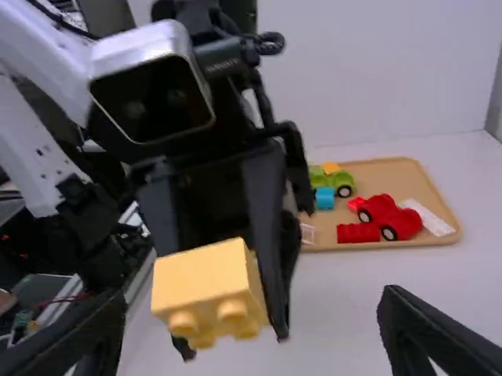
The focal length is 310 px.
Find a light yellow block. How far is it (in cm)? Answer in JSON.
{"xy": [206, 291], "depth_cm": 9.3}
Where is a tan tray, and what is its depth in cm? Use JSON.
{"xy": [400, 176], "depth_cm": 61.8}
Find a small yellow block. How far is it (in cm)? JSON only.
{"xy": [330, 168], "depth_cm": 65.9}
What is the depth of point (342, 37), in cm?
66.3
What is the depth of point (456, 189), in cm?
56.0
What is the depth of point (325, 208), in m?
0.574
